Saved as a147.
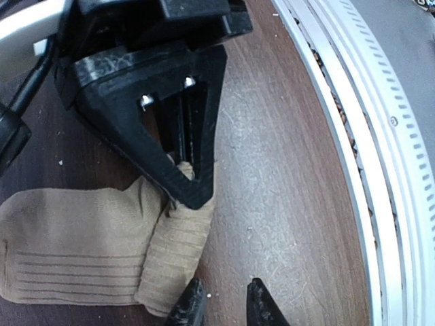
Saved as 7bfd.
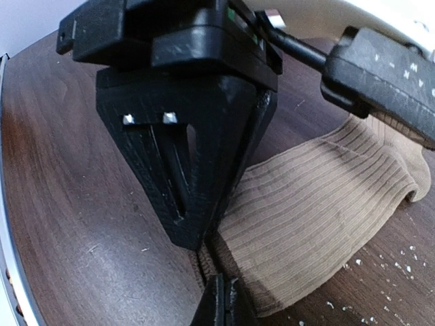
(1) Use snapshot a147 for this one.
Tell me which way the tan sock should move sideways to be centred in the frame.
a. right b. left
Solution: a
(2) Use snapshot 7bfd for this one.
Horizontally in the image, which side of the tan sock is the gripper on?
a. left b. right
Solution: a
